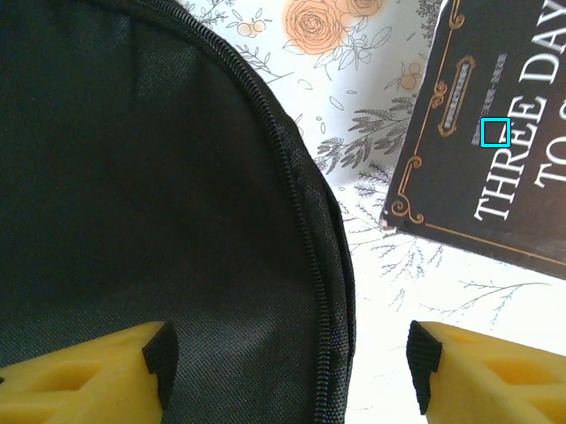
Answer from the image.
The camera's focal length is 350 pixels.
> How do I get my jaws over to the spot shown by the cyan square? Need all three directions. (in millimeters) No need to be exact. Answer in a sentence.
To touch the spot shown by the cyan square, the robot must shift its gripper 96 mm right, 36 mm up and 92 mm forward.
